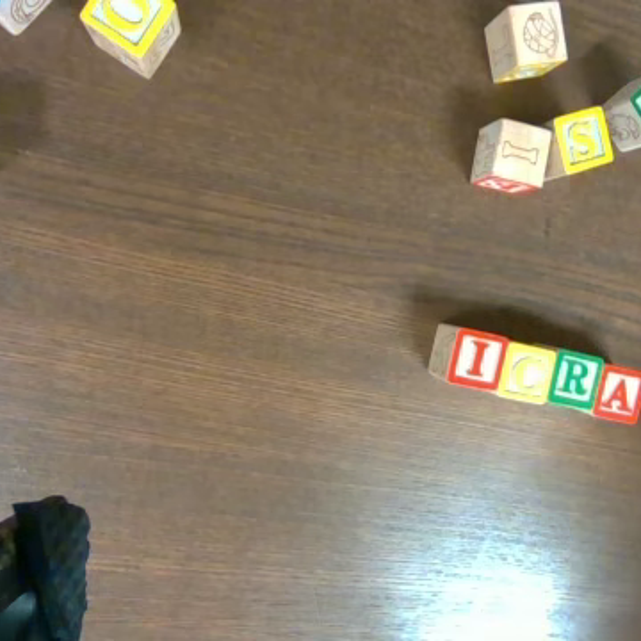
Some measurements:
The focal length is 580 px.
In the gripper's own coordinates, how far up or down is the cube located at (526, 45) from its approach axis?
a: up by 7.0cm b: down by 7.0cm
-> a: up by 7.0cm
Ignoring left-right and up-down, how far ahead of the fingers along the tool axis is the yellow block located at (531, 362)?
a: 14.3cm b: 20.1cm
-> b: 20.1cm
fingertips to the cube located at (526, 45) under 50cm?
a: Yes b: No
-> a: Yes
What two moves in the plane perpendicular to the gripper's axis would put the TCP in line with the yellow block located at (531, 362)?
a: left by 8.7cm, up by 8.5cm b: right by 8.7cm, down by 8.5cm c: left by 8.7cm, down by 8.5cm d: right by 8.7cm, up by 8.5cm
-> b: right by 8.7cm, down by 8.5cm
